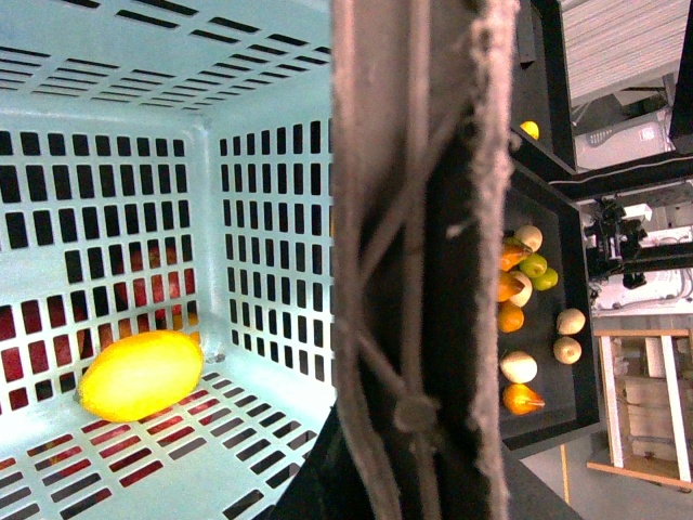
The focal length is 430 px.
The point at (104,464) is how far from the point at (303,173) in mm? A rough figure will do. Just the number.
238
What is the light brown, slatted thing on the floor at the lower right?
A wooden crate or frame
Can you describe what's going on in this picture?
A dark gripper hangs down the middle of the view, next to a pale blue-green slatted plastic crate holding a yellow fruit. To the right, a dark tray holds an assortment of yellow, orange, green and pale round items. Other things, including a wooden frame on the floor, are visible in the background.
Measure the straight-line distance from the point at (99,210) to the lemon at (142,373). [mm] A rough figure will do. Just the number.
121
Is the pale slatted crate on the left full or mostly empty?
Mostly empty
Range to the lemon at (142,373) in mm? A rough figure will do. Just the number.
307
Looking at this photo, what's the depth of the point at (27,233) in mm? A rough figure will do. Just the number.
283
